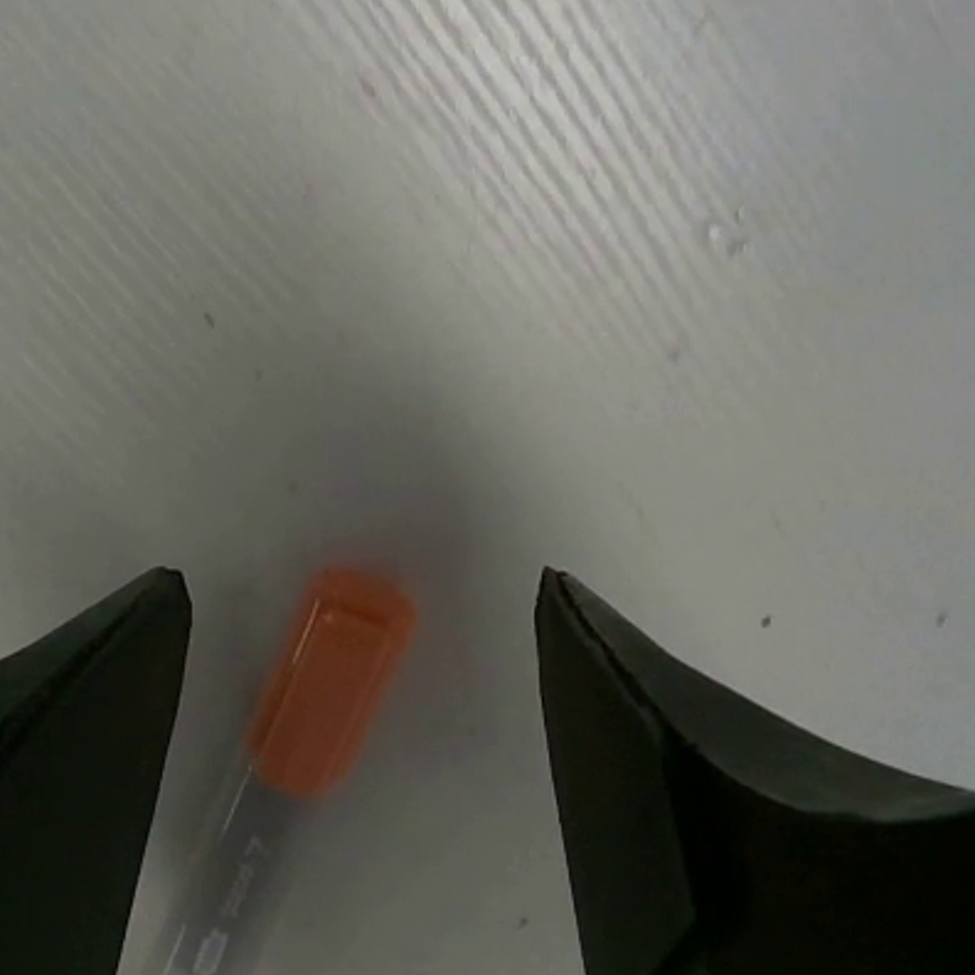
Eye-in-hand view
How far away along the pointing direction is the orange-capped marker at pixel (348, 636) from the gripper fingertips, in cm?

1.4 centimetres.

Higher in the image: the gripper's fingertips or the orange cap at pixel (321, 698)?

The gripper's fingertips.

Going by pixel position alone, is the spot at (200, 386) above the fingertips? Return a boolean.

True.

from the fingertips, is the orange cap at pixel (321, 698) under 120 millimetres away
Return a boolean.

True

